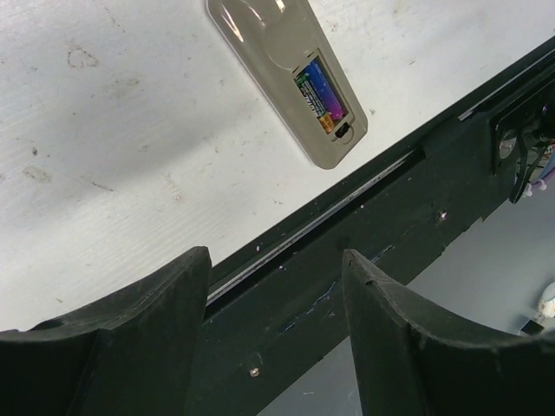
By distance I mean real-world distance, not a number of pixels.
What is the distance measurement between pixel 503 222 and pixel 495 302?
16.3cm

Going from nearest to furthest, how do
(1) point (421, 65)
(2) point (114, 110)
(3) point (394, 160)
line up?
(2) point (114, 110)
(1) point (421, 65)
(3) point (394, 160)

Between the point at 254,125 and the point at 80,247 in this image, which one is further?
the point at 254,125

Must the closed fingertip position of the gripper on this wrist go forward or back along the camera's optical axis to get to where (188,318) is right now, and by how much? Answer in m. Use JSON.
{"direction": "back", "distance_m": 0.030}

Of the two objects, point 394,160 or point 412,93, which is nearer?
point 412,93

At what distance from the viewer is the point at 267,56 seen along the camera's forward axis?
0.663 feet

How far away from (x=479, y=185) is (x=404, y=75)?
186mm

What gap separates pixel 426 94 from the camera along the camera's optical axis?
12.11 inches

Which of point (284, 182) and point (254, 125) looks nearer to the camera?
point (254, 125)

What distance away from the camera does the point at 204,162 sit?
0.745 ft

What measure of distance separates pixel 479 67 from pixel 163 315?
353mm

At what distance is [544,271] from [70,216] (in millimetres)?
733

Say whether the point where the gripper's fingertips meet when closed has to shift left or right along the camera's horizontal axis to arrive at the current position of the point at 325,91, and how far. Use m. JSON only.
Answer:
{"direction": "right", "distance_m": 0.030}

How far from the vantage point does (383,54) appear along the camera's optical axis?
0.27 meters

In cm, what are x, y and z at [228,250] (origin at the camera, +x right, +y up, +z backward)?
(-3.4, -2.9, -26.1)

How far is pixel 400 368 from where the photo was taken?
71 mm

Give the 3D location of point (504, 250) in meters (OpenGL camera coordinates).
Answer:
(0.317, -0.060, -0.510)

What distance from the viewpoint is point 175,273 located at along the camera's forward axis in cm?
11.1

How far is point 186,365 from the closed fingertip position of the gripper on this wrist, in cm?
5.2

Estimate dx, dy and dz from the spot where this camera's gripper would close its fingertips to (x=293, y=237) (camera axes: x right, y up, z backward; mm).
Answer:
(13, -5, -145)

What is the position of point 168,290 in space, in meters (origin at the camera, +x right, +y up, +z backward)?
(-0.029, -0.022, -0.100)

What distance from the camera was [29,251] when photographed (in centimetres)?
19.4

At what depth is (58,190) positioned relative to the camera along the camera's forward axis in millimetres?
191

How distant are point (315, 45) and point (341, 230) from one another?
155 millimetres

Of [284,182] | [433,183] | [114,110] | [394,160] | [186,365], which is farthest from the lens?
[433,183]

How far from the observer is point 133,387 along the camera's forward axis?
0.255 feet

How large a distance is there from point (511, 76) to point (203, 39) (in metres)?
0.32
